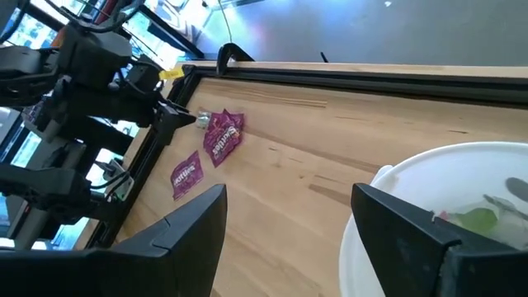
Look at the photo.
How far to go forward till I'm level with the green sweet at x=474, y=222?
6.9 cm
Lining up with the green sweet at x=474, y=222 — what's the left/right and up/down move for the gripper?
14.2 cm to the right / 6.4 cm down
